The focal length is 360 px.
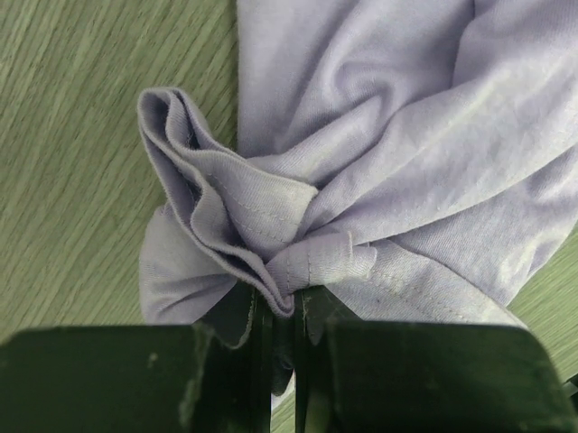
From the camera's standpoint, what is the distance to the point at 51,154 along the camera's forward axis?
131 millimetres

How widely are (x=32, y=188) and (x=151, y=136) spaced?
59 mm

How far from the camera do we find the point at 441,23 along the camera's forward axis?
122mm

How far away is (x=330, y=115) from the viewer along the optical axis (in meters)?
0.13

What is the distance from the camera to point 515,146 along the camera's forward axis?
0.435 ft

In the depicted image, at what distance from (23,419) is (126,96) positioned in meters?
0.12

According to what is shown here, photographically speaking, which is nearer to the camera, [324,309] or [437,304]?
[324,309]

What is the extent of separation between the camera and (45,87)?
12.0 cm

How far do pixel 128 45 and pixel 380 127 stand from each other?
0.09 meters

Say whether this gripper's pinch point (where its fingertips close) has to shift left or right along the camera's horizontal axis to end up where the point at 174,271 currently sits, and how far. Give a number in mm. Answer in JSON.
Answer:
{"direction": "left", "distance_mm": 40}

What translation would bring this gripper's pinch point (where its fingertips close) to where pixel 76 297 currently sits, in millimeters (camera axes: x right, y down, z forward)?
(-95, 18, 12)

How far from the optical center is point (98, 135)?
12.9 cm

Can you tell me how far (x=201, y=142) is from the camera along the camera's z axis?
12.0 cm

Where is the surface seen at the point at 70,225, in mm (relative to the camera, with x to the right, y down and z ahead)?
(-90, 3, 145)

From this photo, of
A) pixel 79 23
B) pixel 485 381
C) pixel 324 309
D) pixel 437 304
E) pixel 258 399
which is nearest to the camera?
pixel 485 381

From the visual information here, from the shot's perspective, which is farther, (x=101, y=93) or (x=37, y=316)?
(x=37, y=316)

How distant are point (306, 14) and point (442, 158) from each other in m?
0.07

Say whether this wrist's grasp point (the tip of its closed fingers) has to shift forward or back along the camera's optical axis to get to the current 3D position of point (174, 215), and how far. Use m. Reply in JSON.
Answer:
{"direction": "back", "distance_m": 0.021}

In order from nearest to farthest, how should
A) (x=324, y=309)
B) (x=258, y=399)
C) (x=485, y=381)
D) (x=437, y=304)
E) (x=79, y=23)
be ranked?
1. (x=485, y=381)
2. (x=258, y=399)
3. (x=324, y=309)
4. (x=79, y=23)
5. (x=437, y=304)

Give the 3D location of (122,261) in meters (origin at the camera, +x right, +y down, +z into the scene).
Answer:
(-0.073, 0.019, 0.155)

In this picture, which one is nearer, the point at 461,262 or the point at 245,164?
the point at 245,164

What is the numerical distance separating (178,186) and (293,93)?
5.3 cm

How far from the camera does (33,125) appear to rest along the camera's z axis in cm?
12.6

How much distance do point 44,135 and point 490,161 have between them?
166mm

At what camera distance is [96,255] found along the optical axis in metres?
0.15

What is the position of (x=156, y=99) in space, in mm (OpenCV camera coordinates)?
(-45, -41, 120)

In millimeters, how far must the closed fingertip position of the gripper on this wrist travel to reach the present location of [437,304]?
69
